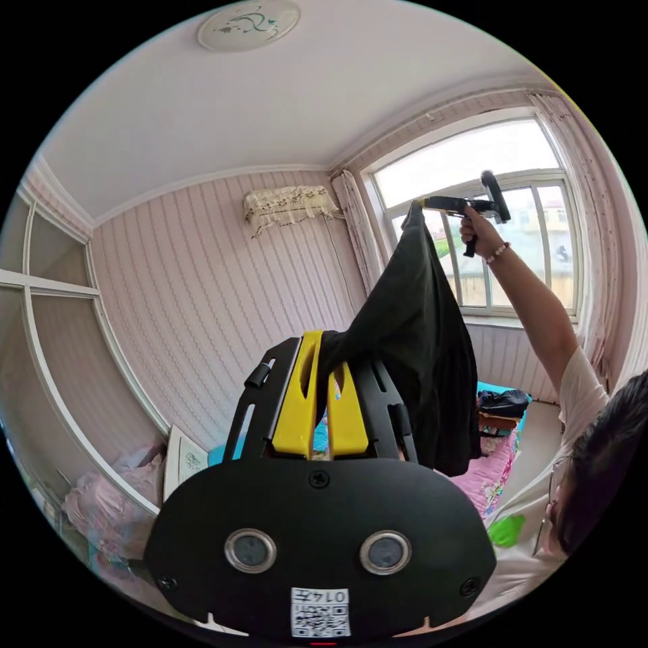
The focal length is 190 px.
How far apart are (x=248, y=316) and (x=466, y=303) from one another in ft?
8.14

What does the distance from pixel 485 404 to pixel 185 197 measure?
3004 mm

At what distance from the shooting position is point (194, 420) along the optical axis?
1.56 metres

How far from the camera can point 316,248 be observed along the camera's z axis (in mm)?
2087

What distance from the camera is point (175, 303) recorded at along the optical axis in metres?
1.34

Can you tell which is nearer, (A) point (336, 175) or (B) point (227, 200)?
(B) point (227, 200)

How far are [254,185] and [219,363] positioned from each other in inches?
72.99

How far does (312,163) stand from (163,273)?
6.642 ft

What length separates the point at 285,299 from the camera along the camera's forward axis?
198.8cm

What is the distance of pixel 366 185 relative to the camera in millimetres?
1857

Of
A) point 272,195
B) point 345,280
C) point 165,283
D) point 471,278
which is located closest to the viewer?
point 165,283

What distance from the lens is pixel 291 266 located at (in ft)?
6.40

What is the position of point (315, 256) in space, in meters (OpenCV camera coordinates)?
(-0.123, -0.865, 2.100)

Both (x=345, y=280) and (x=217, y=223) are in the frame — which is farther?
(x=345, y=280)

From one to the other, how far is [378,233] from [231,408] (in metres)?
2.61

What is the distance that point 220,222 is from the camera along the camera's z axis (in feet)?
4.72

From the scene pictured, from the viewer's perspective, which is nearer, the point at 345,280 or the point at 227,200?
the point at 227,200

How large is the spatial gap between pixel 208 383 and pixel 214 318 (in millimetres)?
646

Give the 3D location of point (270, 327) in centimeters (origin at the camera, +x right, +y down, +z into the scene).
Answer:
(-58.9, -4.1, 195.0)

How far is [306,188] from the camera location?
1.69m

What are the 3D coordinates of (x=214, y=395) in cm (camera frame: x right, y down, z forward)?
(-113.7, 65.3, 166.8)

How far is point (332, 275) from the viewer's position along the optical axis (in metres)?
2.29

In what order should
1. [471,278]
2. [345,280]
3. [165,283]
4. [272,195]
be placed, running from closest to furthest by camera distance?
[165,283] < [272,195] < [471,278] < [345,280]
